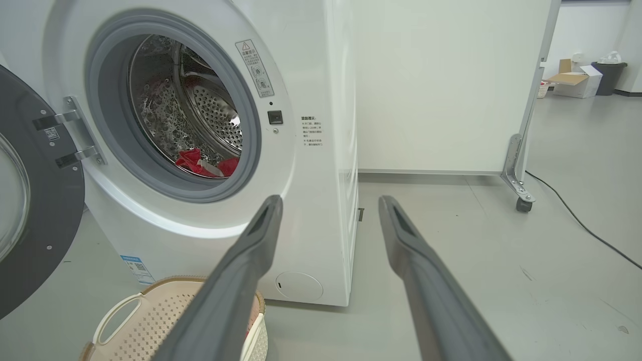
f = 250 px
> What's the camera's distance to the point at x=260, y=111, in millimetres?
359 millimetres
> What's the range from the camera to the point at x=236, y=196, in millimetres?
448 millimetres
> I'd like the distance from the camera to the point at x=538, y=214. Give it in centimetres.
79.1 centimetres
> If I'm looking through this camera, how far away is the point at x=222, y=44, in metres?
0.321 metres
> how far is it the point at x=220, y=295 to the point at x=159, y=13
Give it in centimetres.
40.0 centimetres
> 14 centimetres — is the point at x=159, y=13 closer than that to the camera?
nope
